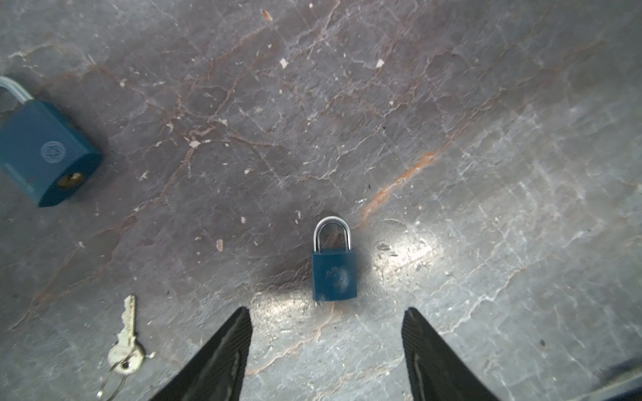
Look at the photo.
> In image terms, which way, left or right, should the gripper shift to go from the smaller blue padlock at pixel [335, 276] over to the loose key at pixel [126, 341]?
left
> If someone behind the camera can't find the loose key at pixel [126, 341], should I say check to the left or right of the smaller blue padlock at pixel [335, 276]?
left
